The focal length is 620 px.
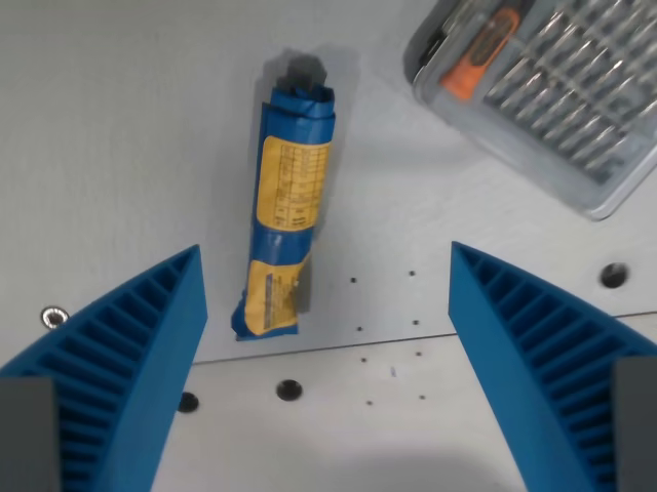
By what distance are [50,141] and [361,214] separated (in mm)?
176

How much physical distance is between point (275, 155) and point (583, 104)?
16.1 cm

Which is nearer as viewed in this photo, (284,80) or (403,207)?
(284,80)

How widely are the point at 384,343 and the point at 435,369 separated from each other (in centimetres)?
4.1

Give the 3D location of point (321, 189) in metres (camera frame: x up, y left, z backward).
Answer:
(0.034, 0.005, -0.331)

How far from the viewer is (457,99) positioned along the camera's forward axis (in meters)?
0.315

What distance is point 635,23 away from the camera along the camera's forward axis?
307 millimetres

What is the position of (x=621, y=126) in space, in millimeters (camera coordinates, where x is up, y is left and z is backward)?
(66, -153, -330)

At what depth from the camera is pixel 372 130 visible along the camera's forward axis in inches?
13.36

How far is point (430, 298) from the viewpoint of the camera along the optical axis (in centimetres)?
39.1

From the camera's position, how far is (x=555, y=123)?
12.91 inches

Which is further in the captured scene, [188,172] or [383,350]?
[383,350]

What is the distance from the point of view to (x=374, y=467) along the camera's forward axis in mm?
457

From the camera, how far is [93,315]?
4.46 inches

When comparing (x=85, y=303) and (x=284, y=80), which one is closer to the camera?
(x=284, y=80)

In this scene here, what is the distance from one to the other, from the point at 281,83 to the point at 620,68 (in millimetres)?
172

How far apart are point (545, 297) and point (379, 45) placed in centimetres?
23.2

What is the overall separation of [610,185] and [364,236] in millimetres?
139

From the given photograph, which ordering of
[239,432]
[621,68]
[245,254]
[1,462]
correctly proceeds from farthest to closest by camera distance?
1. [239,432]
2. [245,254]
3. [621,68]
4. [1,462]

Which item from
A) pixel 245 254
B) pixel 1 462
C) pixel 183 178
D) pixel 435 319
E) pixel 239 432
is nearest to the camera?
pixel 1 462

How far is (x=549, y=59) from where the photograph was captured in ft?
1.024

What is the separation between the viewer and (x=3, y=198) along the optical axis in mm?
353

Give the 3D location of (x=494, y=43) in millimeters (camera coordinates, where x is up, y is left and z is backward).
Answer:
(103, -80, -306)
